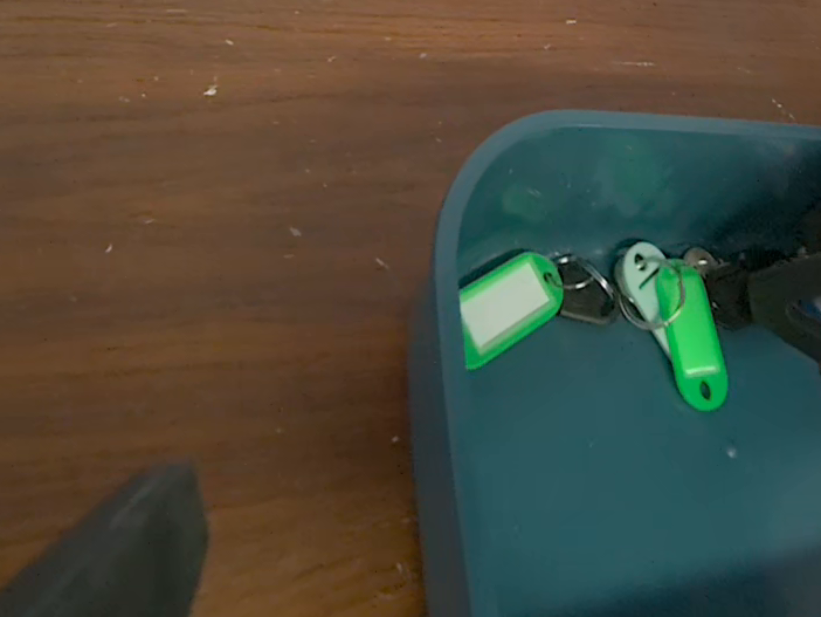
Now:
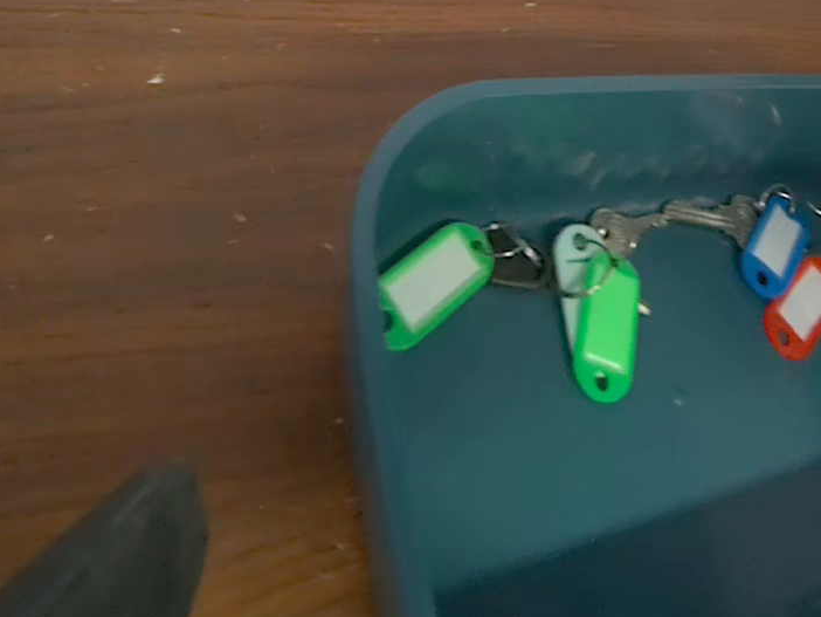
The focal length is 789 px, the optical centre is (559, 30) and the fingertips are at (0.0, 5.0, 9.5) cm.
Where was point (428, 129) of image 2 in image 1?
[505, 156]
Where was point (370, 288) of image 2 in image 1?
[451, 311]
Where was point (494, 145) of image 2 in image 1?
[568, 176]
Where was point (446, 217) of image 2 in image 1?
[519, 246]
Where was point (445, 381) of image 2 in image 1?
[514, 407]
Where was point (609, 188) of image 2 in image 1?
[682, 225]
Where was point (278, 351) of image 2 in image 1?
[335, 368]
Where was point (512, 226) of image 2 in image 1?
[583, 258]
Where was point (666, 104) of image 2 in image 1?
[735, 146]
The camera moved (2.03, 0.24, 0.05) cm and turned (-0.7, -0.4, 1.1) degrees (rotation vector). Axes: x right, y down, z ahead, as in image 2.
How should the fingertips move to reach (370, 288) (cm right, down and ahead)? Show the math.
In image 1: (451, 311)
Lens distortion: small
Without the rotation = (451, 311) rotated by (0.7, 0.4, -1.1) degrees = (462, 302)
Shift in x = 462 - 370 = 92 px
Pixels from centre = 462 - 559 = -97 px
Depth = (focal length * move right - pixels from centre * move ahead) / shift = (789 * 2.03 - (-97) * 0.05) / 92 = (1601.67 - (-4.85)) / 92 = 1606.52 / 92 = 17.5 cm
Right of the camera: about -4.2 cm
Down from the camera: about 5.3 cm
From the fingertips = (right, down, depth) - fingertips = (-4.2, 5.3, 17.5) - (0.0, 5.0, 9.5) = (-4.2, 0.3, 8.0) cm
If I closed now, would that point be between the fingertips? no
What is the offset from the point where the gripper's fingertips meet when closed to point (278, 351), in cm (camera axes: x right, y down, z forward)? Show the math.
In image 1: (335, 368)
Lens distortion: small
Without the rotation = (335, 368) rotated by (0.7, 0.4, -1.1) degrees = (348, 360)
Shift in x = 348 - 278 = 70 px
Pixels from centre = 348 - 559 = -211 px
Depth = (focal length * move right - pixels from centre * move ahead) / shift = (789 * 2.03 - (-211) * 0.05) / 70 = (1601.67 - (-10.55)) / 70 = 1612.22 / 70 = 23.0 cm
Right of the camera: about -8.2 cm
Down from the camera: about 8.7 cm
From the fingertips = (right, down, depth) - fingertips = (-8.2, 8.7, 23.0) - (0.0, 5.0, 9.5) = (-8.2, 3.7, 13.5) cm
If I closed now, would that point be between the fingertips? no
